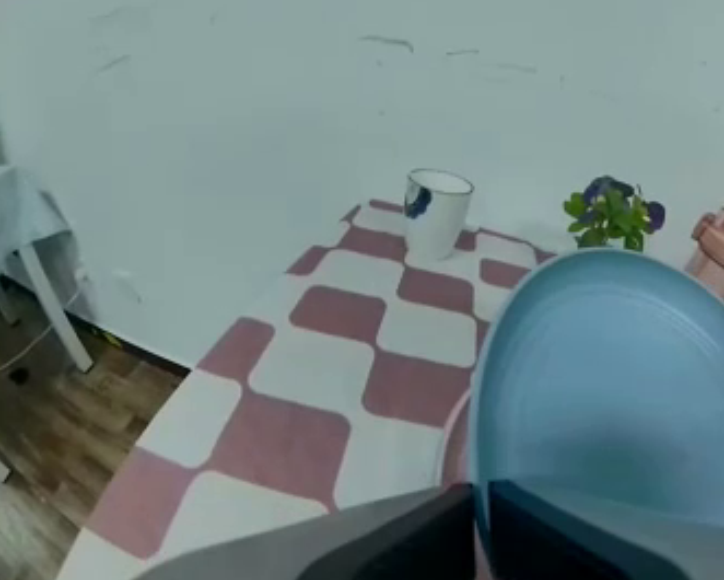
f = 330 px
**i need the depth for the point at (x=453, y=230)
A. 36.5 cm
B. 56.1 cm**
A

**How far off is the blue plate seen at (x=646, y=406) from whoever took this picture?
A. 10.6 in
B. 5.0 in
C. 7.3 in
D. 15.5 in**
B

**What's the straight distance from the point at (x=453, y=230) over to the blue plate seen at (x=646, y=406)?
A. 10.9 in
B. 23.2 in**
A

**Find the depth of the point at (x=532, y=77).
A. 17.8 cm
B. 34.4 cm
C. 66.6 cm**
B

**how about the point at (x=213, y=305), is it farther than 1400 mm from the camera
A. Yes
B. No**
B

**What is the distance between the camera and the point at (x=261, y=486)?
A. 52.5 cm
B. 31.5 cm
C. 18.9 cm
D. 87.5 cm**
C

